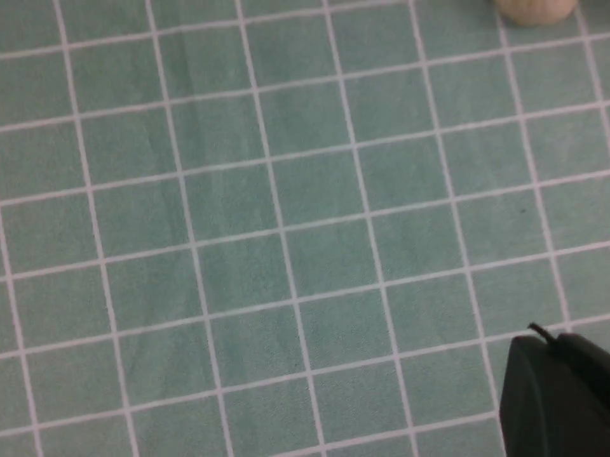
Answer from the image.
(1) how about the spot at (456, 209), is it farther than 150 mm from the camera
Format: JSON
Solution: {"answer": true}
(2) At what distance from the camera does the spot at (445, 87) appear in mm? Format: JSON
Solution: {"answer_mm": 319}
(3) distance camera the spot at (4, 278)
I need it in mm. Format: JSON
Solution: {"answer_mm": 307}
